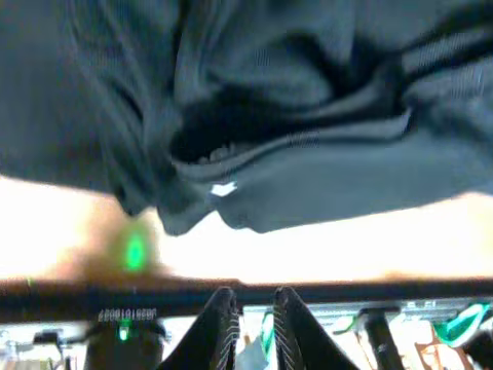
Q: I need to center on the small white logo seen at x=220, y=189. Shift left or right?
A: left
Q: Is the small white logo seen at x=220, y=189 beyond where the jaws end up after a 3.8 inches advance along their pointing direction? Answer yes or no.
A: No
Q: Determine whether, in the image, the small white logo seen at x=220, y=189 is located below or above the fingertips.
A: Above
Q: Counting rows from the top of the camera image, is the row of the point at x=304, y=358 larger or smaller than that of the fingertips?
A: Larger
